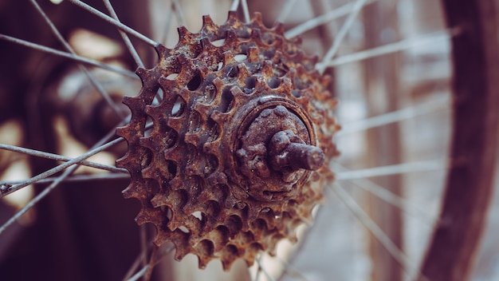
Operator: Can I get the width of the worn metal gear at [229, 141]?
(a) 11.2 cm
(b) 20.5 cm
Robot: (a)
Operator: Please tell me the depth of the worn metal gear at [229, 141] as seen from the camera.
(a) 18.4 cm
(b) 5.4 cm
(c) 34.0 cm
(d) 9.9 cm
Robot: (c)
